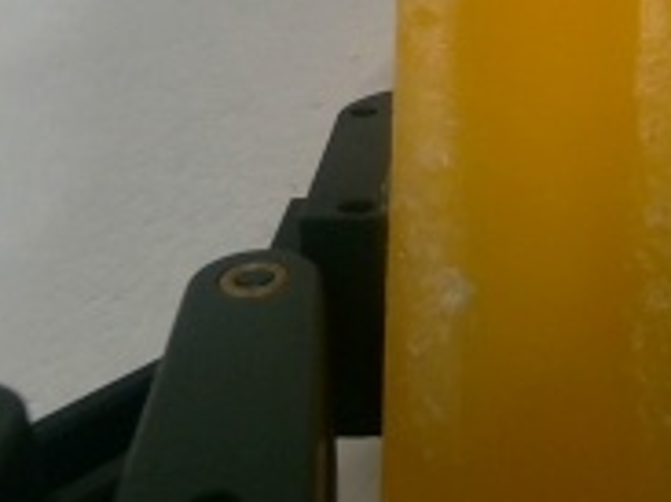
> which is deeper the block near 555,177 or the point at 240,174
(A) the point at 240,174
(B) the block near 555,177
(A) the point at 240,174
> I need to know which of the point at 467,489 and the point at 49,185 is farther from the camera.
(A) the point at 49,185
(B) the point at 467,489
(A) the point at 49,185
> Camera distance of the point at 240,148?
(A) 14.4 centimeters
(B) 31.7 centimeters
(A) 14.4 centimeters
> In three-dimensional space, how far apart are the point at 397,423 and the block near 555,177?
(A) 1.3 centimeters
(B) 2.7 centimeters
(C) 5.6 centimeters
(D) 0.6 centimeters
(B) 2.7 centimeters
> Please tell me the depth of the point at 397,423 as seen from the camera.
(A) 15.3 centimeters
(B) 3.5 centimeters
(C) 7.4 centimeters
(C) 7.4 centimeters
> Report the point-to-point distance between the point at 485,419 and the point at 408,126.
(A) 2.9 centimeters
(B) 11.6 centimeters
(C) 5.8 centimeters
(A) 2.9 centimeters
